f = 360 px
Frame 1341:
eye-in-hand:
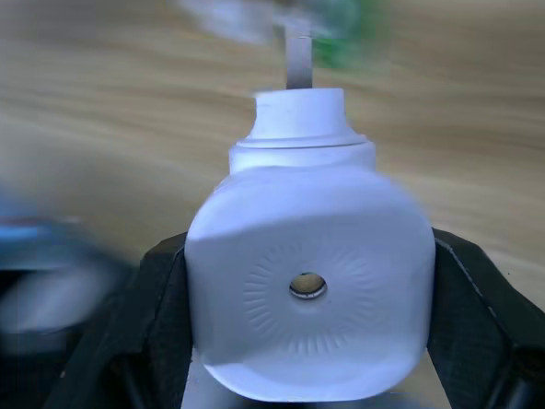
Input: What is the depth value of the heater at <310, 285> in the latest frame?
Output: 3.3 inches
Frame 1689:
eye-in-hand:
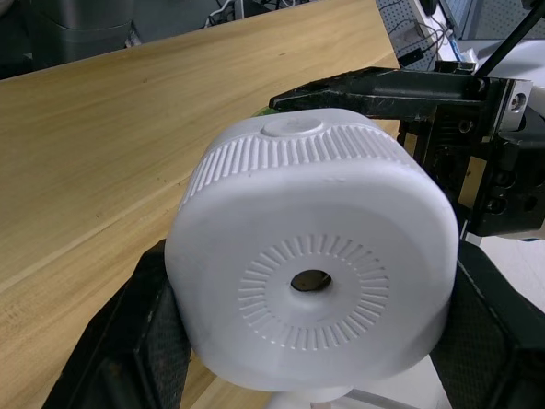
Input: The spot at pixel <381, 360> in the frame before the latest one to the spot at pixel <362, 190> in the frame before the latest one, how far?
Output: 1.6 inches
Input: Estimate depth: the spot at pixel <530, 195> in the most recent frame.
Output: 4.8 inches
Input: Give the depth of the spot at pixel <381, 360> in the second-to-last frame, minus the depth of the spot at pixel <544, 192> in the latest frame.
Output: -1.4 inches
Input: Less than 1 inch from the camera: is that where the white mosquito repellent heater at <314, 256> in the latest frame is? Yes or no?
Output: no
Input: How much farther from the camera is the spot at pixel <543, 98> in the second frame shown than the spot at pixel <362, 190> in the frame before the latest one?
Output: 1.9 inches
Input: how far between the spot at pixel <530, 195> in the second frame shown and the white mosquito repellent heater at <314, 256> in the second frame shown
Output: 3.8 inches
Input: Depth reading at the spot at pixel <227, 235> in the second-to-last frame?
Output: 3.0 inches
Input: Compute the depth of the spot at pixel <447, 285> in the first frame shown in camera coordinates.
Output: 3.1 inches
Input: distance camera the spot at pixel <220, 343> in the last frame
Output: 3.1 inches
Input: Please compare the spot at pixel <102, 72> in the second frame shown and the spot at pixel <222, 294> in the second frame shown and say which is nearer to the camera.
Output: the spot at pixel <222, 294> in the second frame shown
